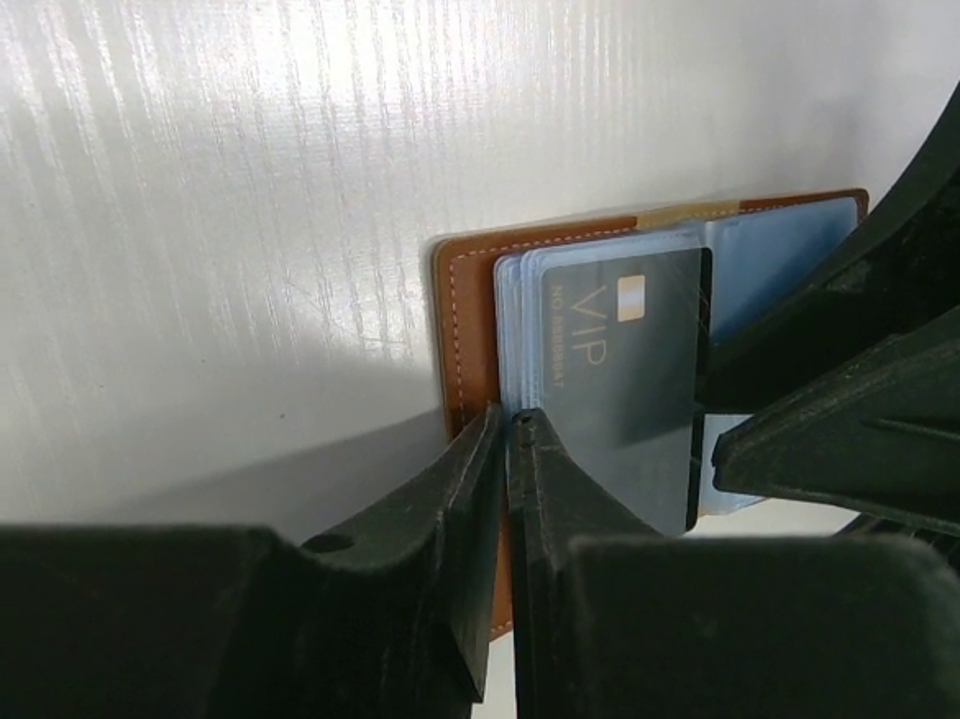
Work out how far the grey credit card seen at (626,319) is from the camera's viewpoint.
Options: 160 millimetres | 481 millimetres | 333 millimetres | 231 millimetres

160 millimetres

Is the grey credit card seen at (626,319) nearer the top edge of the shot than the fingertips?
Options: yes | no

yes

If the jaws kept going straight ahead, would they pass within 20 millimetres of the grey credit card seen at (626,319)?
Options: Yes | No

No

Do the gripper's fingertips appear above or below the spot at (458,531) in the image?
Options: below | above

above

